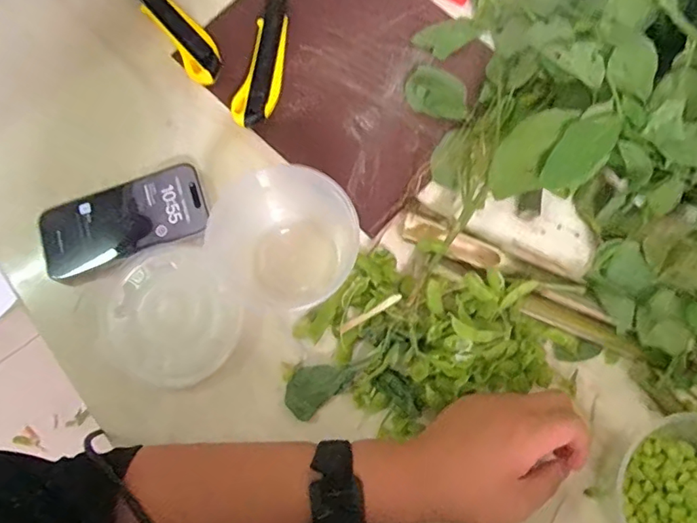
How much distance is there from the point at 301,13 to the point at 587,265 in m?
0.360

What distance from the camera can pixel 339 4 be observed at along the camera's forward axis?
528 mm

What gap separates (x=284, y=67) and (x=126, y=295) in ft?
0.849

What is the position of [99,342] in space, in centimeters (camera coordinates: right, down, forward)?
(-20.9, 6.8, 43.8)

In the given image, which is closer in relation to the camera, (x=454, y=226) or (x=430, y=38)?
(x=454, y=226)

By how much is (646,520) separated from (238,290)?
36.0 cm

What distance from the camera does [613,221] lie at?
1.505 feet

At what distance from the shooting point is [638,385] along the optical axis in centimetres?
42.5

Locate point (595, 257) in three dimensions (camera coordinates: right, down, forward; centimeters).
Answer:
(21.2, -0.3, 44.7)

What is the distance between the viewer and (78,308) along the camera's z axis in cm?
45.1

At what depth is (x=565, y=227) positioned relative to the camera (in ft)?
1.515

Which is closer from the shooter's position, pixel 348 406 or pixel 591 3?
pixel 348 406

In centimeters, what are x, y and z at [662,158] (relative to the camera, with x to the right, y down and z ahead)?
(25.2, -8.3, 41.8)

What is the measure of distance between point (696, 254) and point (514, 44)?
0.800 ft

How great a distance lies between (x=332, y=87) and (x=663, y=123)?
11.23 inches

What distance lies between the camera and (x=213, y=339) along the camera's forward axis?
43.4 centimetres

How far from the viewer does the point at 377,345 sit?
1.402 ft

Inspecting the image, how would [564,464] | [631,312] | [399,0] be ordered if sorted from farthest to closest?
[399,0] > [631,312] > [564,464]

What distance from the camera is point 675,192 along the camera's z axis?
442 mm

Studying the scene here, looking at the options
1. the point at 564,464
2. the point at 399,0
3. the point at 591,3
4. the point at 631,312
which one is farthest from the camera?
the point at 399,0

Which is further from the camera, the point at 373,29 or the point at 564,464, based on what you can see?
the point at 373,29

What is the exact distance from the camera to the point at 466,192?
45.4 cm

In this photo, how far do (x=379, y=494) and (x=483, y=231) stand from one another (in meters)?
0.235
